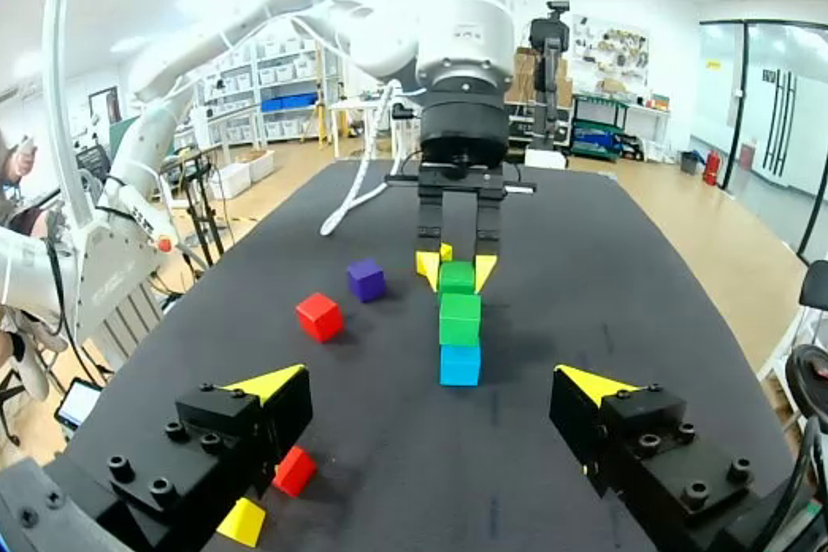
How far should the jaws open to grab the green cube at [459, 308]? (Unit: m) Probably around 0.029 metres.
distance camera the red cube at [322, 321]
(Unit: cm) Roughly 28.5 centimetres from the viewpoint.
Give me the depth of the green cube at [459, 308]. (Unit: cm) Looks like 25.0 centimetres.
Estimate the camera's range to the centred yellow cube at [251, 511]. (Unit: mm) 133 millimetres.
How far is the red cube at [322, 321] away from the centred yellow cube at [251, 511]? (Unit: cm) Close to 18.0 centimetres.
